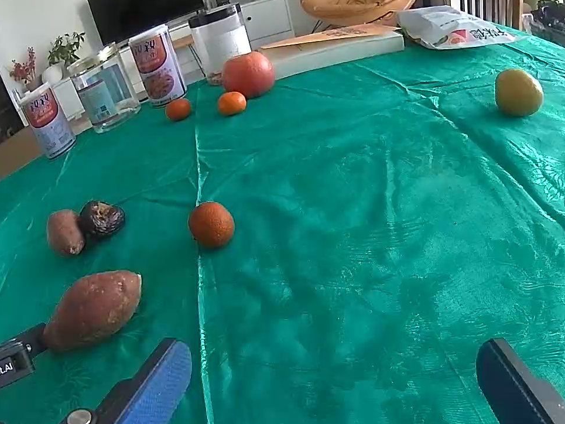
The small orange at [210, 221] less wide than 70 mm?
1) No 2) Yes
2) Yes
